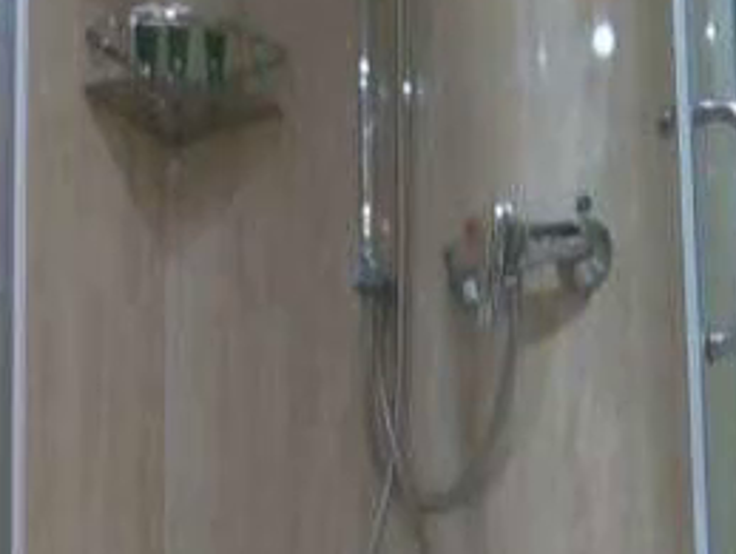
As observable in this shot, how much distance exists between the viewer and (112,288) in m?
1.337

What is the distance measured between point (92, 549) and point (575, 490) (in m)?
0.643

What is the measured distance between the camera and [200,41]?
1400 mm

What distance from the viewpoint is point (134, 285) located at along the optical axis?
4.536ft

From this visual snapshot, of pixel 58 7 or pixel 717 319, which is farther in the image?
pixel 58 7

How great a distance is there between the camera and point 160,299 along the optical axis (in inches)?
56.38

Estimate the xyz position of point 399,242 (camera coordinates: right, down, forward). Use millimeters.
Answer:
(41, -32, 1292)

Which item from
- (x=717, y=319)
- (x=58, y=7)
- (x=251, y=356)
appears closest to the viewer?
(x=717, y=319)

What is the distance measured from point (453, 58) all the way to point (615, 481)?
469 millimetres

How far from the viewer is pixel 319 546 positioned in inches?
49.43

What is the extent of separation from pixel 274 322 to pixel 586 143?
455 mm

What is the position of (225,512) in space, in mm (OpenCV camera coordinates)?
(-205, 258, 1333)

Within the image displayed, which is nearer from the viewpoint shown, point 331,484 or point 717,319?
point 717,319

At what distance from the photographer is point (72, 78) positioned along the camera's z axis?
1.307 m

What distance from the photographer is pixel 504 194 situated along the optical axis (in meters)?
1.251

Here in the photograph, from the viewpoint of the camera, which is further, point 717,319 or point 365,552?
point 365,552

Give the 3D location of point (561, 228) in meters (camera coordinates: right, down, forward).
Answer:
(0.230, -0.040, 1.189)

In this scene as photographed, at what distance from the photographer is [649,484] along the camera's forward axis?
1.115 metres

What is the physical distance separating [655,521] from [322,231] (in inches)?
20.78

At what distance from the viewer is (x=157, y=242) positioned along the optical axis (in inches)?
56.70

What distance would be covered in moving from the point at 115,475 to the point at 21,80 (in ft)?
2.636

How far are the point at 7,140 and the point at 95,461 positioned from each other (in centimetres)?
77.4

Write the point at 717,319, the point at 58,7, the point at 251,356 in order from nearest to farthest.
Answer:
the point at 717,319, the point at 58,7, the point at 251,356
